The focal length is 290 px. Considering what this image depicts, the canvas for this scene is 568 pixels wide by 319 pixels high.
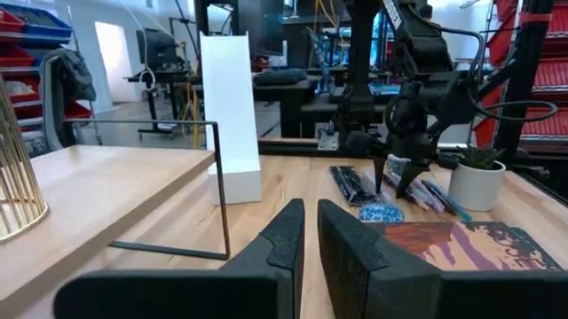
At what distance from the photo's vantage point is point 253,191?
1.744 ft

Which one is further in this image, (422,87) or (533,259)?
(422,87)

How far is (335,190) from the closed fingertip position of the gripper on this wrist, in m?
0.47

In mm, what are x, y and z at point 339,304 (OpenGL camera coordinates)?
(14, -39, -78)

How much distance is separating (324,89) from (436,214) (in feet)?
2.93

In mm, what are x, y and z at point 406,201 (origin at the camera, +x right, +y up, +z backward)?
(215, -71, -515)

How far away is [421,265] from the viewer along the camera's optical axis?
0.198 feet

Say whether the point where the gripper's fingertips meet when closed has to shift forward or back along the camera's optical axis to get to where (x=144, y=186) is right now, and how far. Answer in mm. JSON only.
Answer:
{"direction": "forward", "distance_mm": 132}

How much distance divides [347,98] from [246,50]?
25.6cm

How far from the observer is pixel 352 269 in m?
0.07

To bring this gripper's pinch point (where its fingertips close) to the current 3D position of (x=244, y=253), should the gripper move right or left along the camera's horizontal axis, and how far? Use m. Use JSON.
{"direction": "left", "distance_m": 0.019}

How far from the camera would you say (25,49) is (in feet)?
9.81

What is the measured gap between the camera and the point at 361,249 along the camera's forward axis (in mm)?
67

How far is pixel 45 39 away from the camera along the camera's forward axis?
3021 mm

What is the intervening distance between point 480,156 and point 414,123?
0.13 metres

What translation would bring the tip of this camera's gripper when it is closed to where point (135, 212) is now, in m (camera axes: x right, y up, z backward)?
(-0.119, -0.017, -0.096)

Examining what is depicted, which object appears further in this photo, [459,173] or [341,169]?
[341,169]

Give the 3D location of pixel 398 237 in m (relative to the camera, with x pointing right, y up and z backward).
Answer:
(0.131, -0.088, -0.337)

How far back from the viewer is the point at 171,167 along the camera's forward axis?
11.21 inches

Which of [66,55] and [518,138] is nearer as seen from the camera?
[518,138]

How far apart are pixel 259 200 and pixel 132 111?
4690 mm

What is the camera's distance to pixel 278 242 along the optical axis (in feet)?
0.23

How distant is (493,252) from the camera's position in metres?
0.30

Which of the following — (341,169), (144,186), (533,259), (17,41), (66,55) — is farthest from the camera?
(17,41)

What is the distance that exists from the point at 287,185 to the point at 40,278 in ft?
1.57

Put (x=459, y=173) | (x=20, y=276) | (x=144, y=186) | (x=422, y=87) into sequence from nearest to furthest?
(x=20, y=276)
(x=144, y=186)
(x=422, y=87)
(x=459, y=173)

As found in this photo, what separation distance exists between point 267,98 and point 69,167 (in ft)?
2.81
